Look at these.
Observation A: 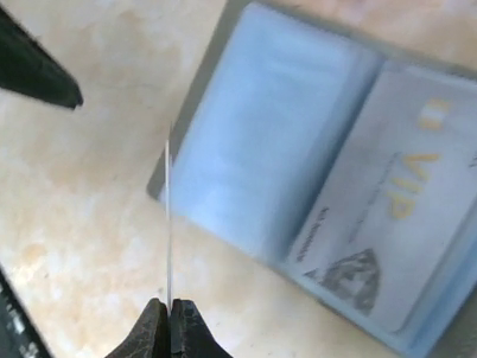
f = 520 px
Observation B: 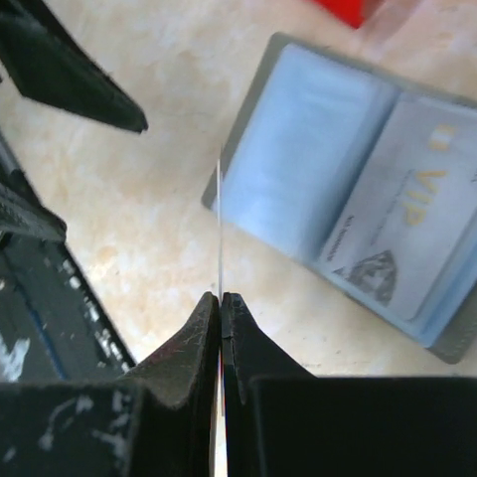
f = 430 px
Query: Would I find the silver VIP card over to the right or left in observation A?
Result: right
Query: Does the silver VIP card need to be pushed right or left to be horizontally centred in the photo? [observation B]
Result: left
